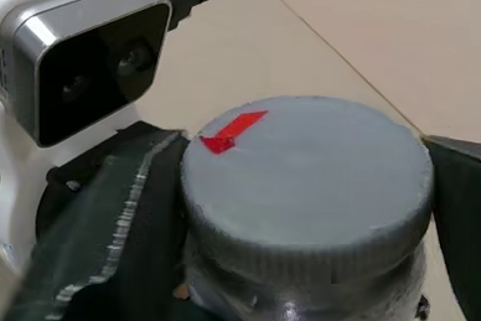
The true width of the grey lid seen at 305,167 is 4.2 centimetres.
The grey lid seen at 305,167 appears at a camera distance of 8.9 centimetres.
